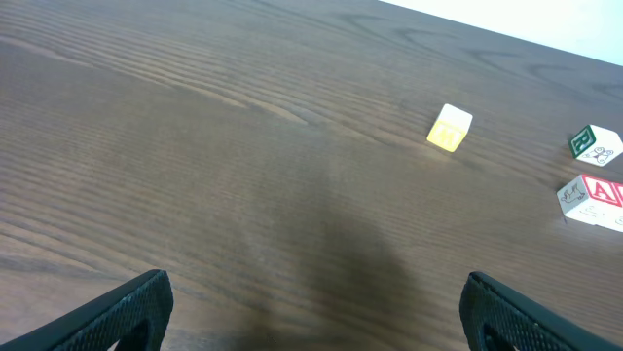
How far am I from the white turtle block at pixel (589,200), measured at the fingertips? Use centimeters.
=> That's about 30.0 cm.
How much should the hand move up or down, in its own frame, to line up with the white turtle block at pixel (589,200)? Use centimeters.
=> Shift 6.7 cm down.
